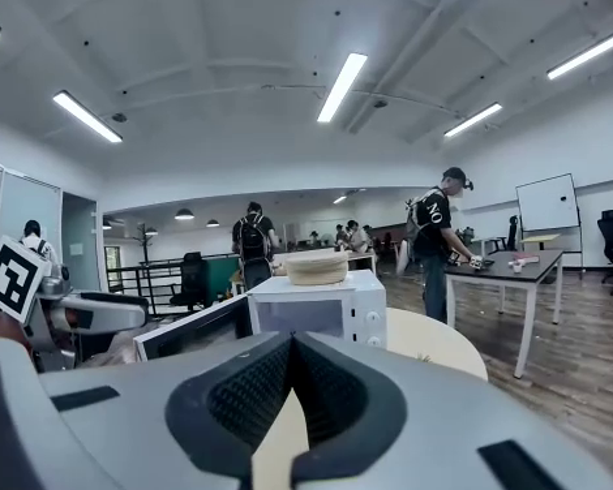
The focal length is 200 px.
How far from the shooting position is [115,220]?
3905mm

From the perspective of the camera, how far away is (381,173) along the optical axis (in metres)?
4.17

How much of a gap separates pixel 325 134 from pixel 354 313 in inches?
163.37

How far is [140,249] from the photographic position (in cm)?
405.5

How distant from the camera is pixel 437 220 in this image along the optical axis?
5.229 feet

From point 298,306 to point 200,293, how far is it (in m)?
3.10

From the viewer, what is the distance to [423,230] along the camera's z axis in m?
1.74

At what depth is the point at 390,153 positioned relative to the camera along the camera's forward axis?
13.885 ft

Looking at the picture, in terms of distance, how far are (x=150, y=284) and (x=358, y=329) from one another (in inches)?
150.81

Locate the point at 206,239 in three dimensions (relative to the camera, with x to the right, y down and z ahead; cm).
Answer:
(-247.9, -13.0, 455.4)

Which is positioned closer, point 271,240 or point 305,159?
point 271,240

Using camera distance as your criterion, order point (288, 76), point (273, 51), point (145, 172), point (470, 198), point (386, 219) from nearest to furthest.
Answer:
1. point (273, 51)
2. point (288, 76)
3. point (145, 172)
4. point (470, 198)
5. point (386, 219)

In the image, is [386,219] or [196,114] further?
[386,219]

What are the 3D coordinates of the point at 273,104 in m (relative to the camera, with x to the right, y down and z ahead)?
(-0.594, -2.633, 3.168)

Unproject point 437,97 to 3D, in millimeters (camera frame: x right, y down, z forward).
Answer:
(2540, -2745, 2816)

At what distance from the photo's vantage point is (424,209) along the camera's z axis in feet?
5.60

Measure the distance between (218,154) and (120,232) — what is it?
11.606 feet

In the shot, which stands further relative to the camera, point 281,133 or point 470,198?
point 470,198

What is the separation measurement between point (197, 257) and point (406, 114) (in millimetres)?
5034

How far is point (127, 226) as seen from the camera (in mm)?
3979

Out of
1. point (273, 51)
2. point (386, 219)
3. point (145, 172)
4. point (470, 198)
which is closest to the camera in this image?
point (273, 51)

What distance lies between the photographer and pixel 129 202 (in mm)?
2949

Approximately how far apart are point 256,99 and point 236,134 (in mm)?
796
